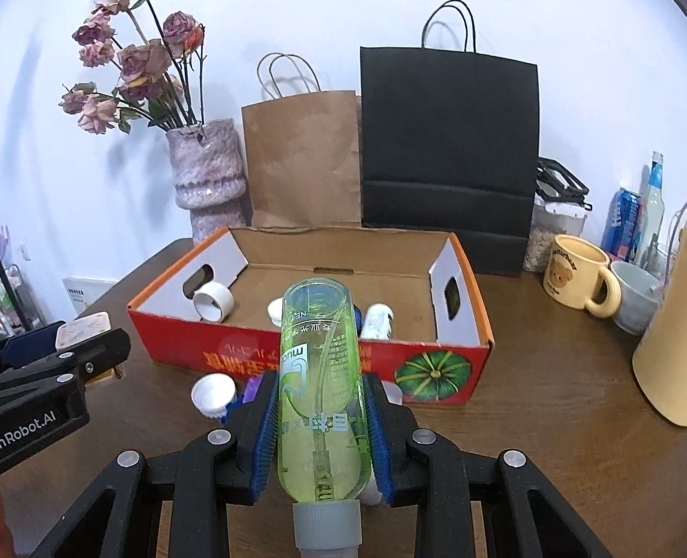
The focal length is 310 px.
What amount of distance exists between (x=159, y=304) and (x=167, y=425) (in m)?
0.134

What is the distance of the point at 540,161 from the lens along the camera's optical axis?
39.5cm

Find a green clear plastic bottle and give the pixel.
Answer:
[321,385]

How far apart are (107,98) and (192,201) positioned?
250mm

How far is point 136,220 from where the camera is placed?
653 millimetres

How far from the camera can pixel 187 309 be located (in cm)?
32.5

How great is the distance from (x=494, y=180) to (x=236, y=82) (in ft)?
1.536

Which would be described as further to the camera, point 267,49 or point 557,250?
point 267,49

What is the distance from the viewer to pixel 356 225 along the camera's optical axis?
0.485 meters

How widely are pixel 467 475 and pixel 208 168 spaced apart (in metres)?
0.506

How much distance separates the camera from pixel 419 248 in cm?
40.2

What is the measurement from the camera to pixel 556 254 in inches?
14.01

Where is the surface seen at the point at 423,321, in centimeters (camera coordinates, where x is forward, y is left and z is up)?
(33.5, -9.0, -4.7)

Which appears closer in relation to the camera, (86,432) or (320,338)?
(320,338)

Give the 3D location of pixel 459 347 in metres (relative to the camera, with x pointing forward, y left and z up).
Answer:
(0.199, -0.081, -0.046)

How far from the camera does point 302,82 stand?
453 mm

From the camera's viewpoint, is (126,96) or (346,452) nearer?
(346,452)

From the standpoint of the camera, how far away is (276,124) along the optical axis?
45.0cm
